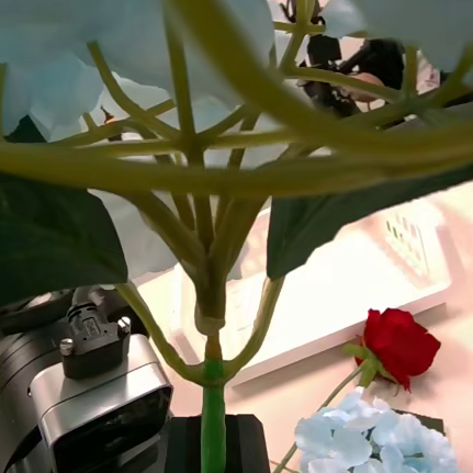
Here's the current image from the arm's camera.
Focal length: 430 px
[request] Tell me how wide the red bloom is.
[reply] around 55 millimetres
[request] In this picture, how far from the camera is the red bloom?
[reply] around 457 millimetres
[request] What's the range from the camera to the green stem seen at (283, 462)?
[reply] around 456 millimetres
